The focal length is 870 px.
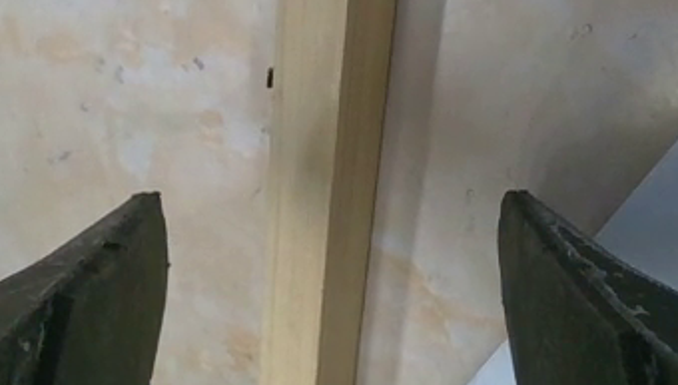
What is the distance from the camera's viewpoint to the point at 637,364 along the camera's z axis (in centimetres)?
8.4

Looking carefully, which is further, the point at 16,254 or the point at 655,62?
the point at 16,254

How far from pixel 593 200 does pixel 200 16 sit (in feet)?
0.299

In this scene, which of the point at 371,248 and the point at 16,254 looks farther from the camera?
the point at 16,254

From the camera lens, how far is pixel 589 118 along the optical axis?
0.139m

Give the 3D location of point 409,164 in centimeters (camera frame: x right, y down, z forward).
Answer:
(1.4, -0.6, 16.5)

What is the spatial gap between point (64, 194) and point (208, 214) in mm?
56

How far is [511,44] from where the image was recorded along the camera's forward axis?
0.468 feet

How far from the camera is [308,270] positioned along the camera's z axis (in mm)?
171

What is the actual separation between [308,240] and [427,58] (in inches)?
1.65

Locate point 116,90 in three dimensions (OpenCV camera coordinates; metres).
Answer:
(-0.054, -0.025, 0.210)

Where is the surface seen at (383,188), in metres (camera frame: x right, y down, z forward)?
(0.009, -0.001, 0.170)

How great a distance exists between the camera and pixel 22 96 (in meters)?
0.236

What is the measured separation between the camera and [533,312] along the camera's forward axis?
124mm

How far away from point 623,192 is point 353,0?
5.4 centimetres

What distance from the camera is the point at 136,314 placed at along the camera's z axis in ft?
0.422

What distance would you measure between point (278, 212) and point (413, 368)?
4.4 centimetres

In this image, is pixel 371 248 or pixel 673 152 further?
pixel 371 248

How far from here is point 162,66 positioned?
0.647ft

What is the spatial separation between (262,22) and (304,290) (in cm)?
5.4

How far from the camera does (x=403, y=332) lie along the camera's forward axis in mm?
182

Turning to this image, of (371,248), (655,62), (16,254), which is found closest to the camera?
(655,62)

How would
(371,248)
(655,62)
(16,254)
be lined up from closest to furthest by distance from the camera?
(655,62) → (371,248) → (16,254)
